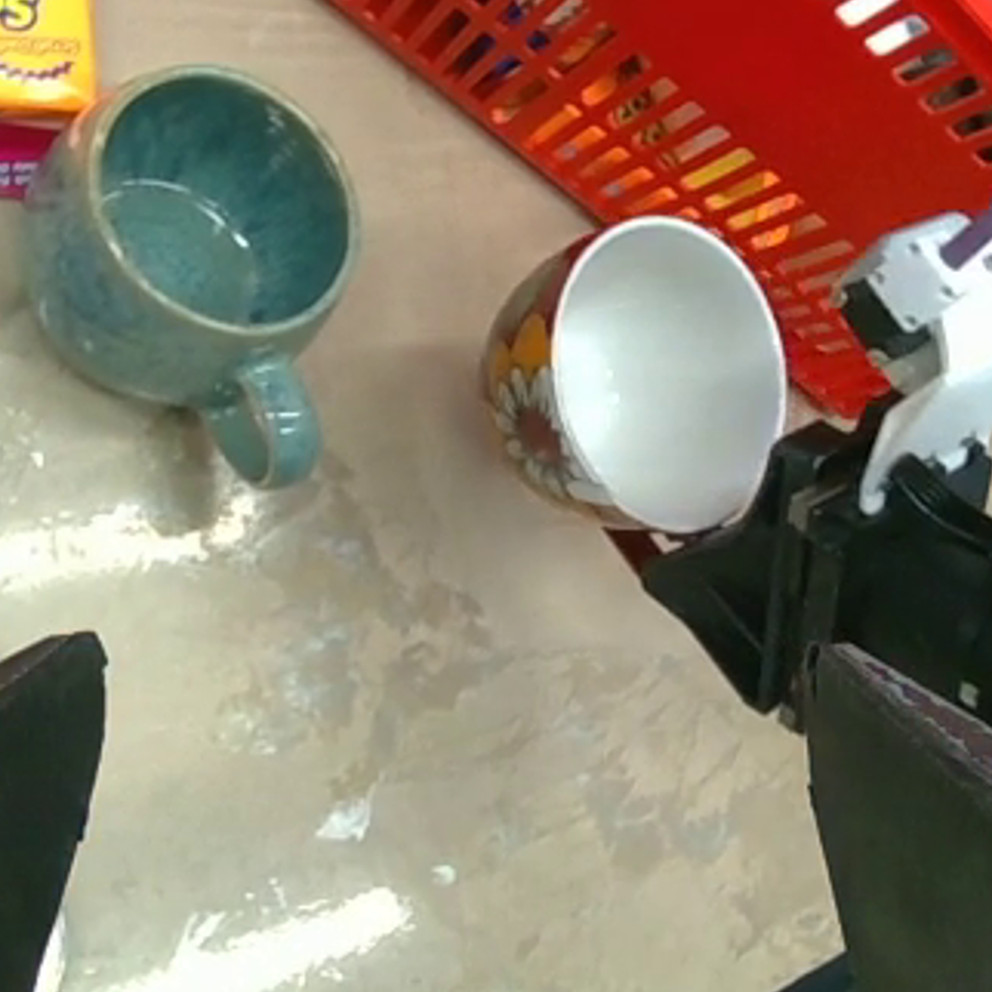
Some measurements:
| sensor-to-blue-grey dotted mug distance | 45.3 centimeters. |
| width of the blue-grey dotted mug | 9.9 centimeters. |
